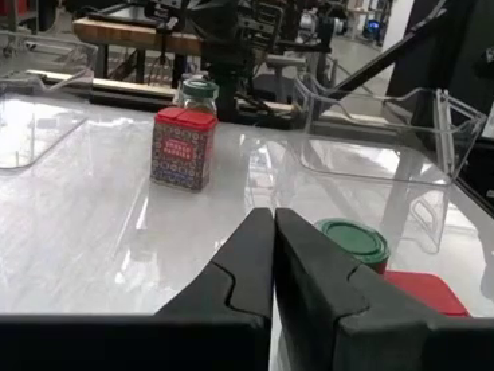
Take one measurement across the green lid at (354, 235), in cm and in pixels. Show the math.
Actual size ≈ 4.0 cm
Edge pixels: (330, 219), (387, 259)
Size in pixels = √((387 - 330)² + (259 - 219)²) = 70 px
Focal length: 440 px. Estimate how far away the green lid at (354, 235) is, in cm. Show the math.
Distance = focal length · actual size / size in pixels = 440 · 4.0 / 70 = 25.1 cm
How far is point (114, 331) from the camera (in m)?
0.034
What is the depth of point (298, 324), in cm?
8.0
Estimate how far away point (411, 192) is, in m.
0.583
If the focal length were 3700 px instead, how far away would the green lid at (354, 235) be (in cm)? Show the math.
Distance = focal length · actual size / size in pixels = 3700 · 4.0 / 70 = 211.4 cm
